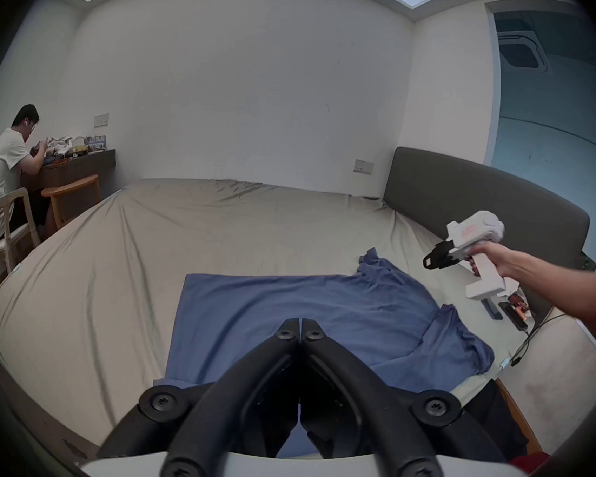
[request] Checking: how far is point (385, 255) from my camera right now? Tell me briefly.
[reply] The z-distance from the camera to point (385, 255) is 72.0 cm.
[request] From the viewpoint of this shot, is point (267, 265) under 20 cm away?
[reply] No.
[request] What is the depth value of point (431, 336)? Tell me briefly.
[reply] In camera coordinates, point (431, 336) has a depth of 37.2 cm.
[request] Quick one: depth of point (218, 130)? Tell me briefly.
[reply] The z-distance from the camera to point (218, 130) is 117.5 cm.
